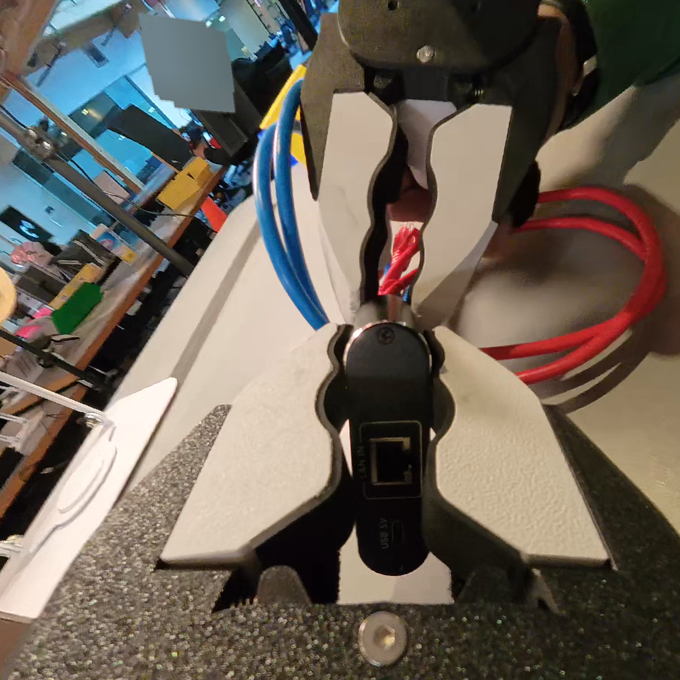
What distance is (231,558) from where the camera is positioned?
6.3 centimetres

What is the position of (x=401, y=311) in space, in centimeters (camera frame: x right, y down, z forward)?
(2.0, -0.8, 12.0)

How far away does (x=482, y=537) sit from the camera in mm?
61

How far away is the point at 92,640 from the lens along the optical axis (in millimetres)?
55

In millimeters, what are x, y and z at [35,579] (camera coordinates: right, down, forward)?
(-258, 209, 370)

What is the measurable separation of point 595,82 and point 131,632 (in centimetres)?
29.3

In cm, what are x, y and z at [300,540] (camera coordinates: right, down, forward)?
(-0.6, 3.4, 6.7)

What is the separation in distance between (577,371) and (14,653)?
0.45m

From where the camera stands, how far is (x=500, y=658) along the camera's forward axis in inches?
1.71

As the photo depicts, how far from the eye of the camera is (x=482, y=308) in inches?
8.68

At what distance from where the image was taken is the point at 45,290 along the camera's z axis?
3.57 m

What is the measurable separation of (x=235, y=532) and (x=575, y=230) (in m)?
0.23

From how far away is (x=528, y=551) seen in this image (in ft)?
0.19

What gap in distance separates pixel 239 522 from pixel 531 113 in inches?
6.12

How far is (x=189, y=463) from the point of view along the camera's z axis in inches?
3.19

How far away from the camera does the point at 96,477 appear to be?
41.4cm

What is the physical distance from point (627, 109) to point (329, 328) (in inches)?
10.37
